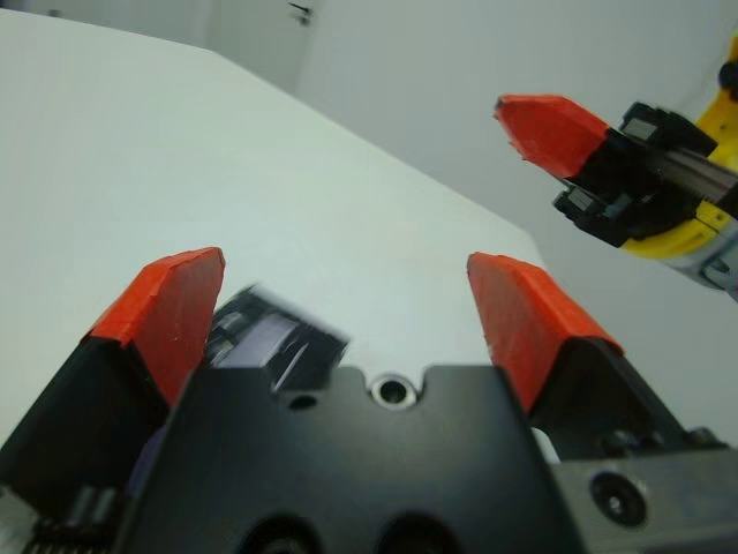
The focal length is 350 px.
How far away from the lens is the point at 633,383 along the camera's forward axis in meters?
0.064

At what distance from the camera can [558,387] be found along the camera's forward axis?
80 mm

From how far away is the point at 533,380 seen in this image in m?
0.085

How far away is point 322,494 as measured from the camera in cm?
4.5

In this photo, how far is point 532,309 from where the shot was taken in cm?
8.7

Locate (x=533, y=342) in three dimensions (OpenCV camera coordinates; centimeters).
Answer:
(4.6, 1.3, 8.7)

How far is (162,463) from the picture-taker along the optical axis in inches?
1.89

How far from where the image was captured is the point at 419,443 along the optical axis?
5.0 centimetres

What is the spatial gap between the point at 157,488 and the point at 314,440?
21 millimetres

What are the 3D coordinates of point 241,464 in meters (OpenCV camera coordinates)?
(-0.015, 0.024, 0.048)

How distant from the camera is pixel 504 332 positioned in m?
0.100

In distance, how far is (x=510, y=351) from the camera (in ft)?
0.318

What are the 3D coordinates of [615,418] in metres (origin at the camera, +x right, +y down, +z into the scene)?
(0.051, 0.024, 0.066)

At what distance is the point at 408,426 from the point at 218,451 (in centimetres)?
2.8
